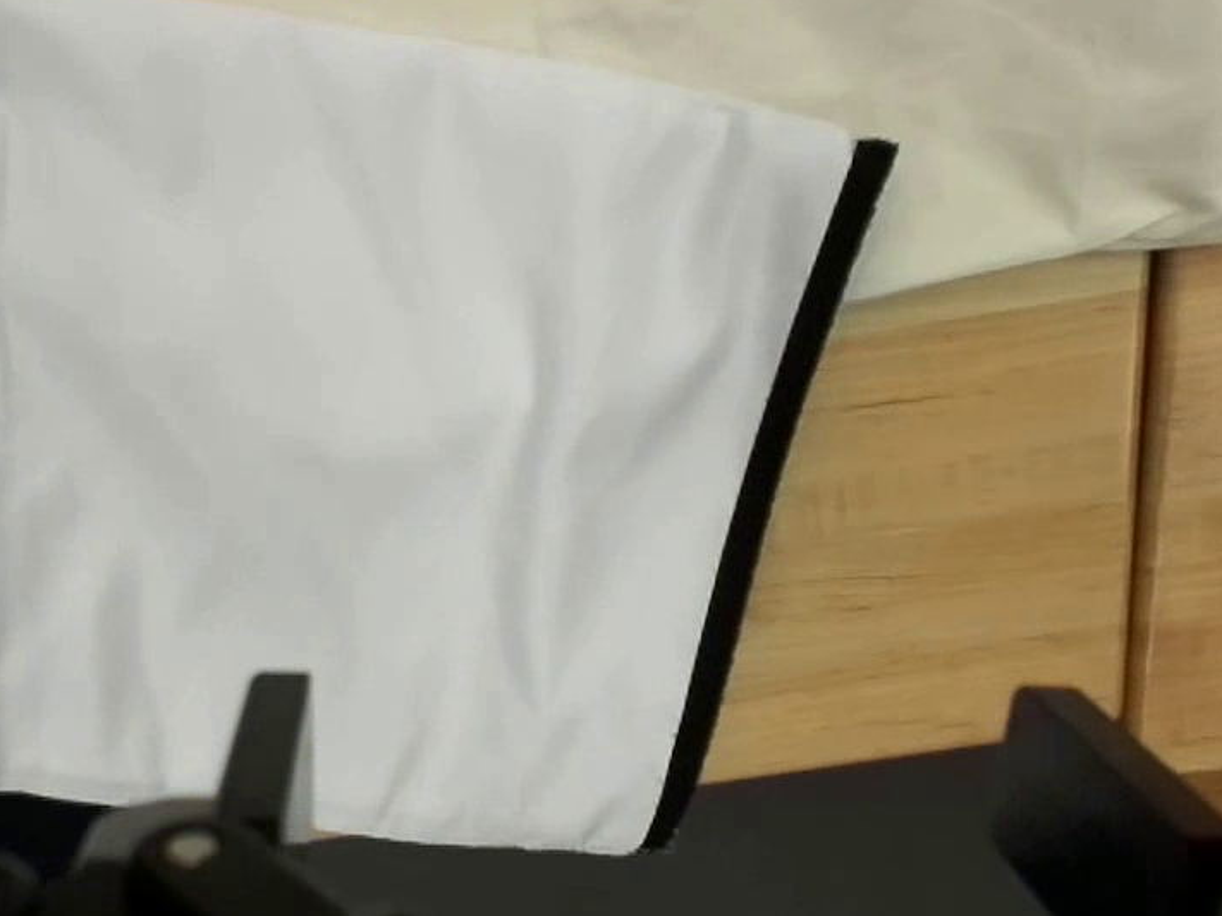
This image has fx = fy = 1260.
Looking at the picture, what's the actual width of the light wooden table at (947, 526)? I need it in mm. roughly 133 millimetres
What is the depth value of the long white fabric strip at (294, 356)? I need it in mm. roughly 433 millimetres
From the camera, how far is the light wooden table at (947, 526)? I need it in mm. roughly 463 millimetres
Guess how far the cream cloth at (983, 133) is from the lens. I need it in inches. roughly 15.8 inches
